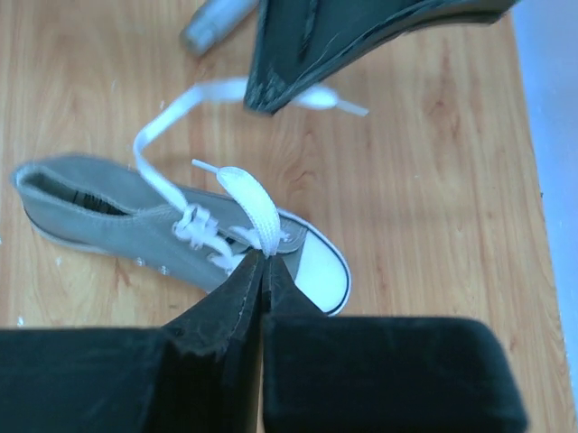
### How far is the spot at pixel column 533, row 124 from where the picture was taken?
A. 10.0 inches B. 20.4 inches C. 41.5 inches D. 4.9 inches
B.

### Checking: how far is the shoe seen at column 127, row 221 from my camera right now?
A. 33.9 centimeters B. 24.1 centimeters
B.

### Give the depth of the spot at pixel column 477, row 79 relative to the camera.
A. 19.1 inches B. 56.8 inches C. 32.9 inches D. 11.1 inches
A.

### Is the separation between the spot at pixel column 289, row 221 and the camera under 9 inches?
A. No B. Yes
A.

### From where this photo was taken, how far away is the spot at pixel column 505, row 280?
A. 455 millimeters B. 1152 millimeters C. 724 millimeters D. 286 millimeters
A.

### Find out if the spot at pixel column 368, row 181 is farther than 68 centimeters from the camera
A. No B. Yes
A.

